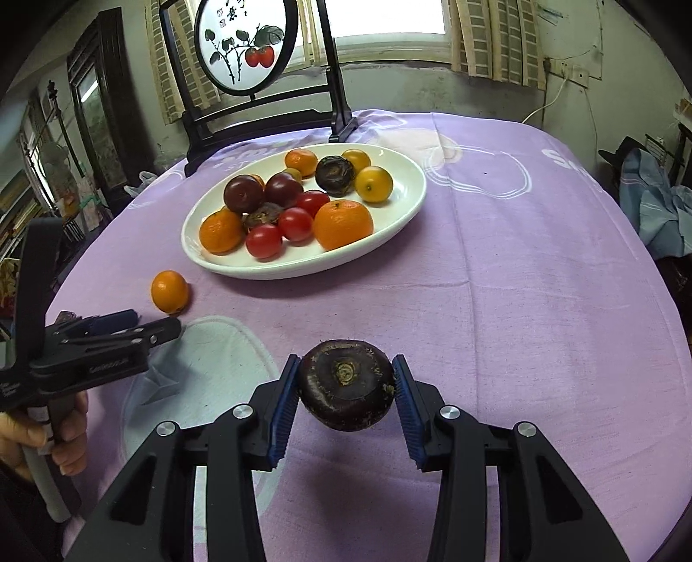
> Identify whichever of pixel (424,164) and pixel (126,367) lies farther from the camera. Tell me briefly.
Pixel (424,164) is the farther one.
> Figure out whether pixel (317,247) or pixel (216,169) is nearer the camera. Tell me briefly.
Pixel (317,247) is the nearer one.
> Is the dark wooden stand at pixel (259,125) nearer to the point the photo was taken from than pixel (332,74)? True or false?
false
